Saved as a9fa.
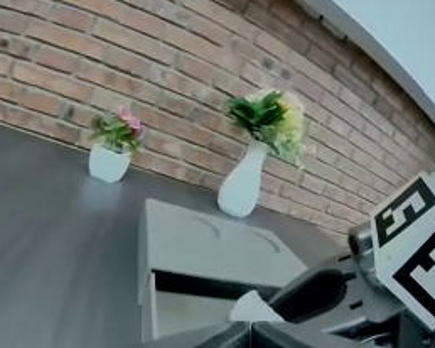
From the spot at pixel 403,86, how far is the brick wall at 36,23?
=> 123.9 centimeters
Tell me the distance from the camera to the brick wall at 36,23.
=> 56.0 centimeters
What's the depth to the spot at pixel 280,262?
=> 34.2 centimeters
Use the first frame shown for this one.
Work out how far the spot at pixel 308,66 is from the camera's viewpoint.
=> 78.9 centimeters
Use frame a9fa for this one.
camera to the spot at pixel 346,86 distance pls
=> 84.4 centimeters
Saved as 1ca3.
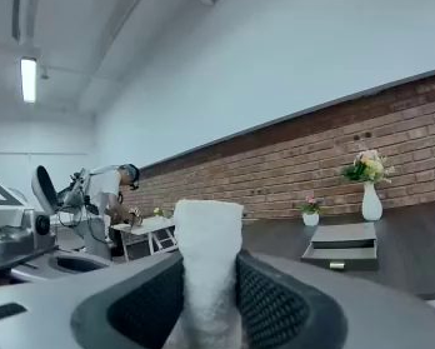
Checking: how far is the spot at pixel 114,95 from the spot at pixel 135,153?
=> 133.1 centimeters
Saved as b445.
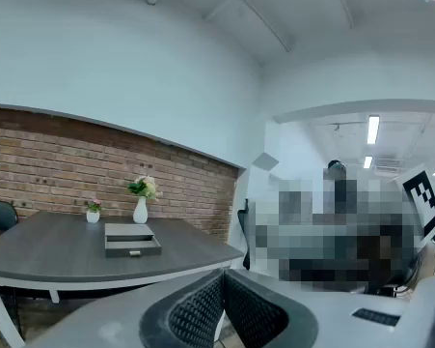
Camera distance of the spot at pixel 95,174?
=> 90.2 centimeters
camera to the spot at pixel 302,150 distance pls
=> 296.5 centimeters
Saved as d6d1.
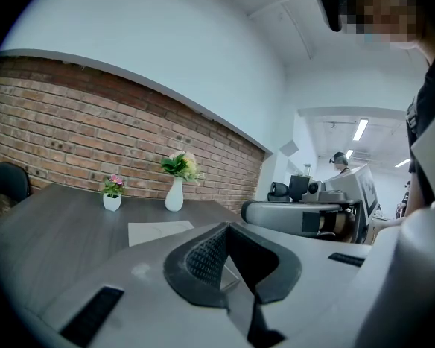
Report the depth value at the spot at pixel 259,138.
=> 109.4 centimeters
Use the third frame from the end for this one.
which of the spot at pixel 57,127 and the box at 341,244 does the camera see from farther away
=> The spot at pixel 57,127
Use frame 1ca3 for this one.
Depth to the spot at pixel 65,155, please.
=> 299.7 centimeters
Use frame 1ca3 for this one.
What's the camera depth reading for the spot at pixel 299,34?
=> 97.4 centimeters
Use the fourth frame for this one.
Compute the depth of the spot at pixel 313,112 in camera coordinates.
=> 111.1 centimeters
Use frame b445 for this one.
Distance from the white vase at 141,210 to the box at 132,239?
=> 39.1 centimeters
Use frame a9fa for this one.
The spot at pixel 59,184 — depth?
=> 41.8 centimeters
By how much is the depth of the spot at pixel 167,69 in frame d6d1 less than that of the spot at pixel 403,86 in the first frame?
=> 37.7 centimeters
